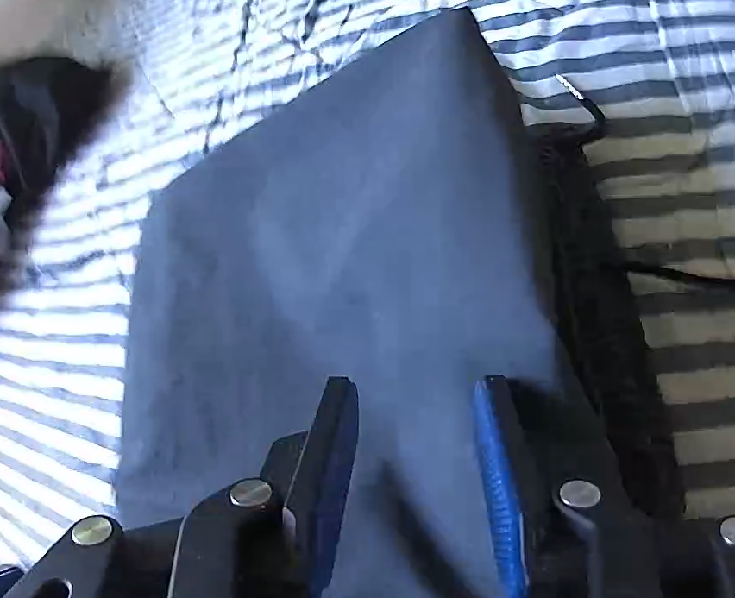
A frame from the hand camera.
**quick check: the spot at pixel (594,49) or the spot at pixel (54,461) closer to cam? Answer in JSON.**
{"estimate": "spot at pixel (594,49)"}

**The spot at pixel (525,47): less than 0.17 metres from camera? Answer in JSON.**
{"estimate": false}

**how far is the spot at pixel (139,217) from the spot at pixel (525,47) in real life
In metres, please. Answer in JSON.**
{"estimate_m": 0.269}

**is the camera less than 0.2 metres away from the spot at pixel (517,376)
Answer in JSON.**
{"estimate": true}

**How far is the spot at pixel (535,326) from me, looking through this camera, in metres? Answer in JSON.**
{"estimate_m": 0.126}

